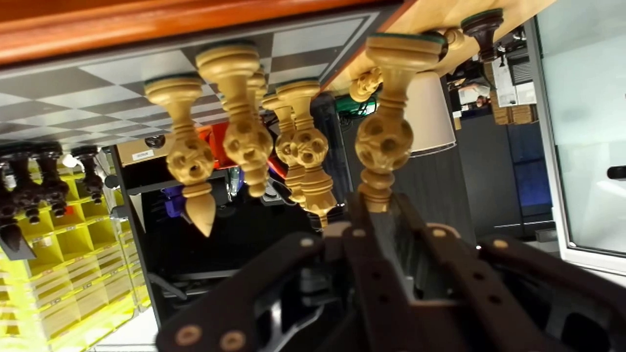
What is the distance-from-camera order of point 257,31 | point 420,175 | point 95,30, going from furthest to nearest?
1. point 420,175
2. point 257,31
3. point 95,30

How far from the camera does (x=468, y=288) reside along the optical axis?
9.1 cm

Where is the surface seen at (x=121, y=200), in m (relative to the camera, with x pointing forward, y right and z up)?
(3.899, -2.088, -0.268)

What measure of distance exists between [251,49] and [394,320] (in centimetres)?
12.4

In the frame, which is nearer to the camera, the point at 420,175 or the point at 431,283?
the point at 431,283

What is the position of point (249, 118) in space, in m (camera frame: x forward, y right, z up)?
(0.162, -0.029, 0.026)

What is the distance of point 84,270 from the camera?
12.161ft

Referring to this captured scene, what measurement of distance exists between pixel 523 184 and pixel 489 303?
550.7 cm

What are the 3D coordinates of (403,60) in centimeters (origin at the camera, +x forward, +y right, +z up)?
(13.8, 3.5, 4.4)

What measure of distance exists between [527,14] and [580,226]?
14.891ft

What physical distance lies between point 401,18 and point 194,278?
148.2 cm

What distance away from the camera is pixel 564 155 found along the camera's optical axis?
13.078 ft

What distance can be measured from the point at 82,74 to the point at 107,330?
463.5 cm

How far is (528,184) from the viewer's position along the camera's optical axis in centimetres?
478.8

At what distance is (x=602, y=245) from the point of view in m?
3.710

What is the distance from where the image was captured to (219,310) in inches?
3.45

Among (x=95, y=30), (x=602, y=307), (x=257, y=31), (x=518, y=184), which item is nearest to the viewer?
(x=602, y=307)

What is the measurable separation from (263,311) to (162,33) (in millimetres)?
105

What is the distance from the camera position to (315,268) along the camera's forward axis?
117 millimetres

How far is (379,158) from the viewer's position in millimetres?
150

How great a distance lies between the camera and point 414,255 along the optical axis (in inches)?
5.44

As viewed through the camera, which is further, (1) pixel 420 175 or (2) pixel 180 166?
(1) pixel 420 175

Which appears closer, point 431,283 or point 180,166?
point 431,283
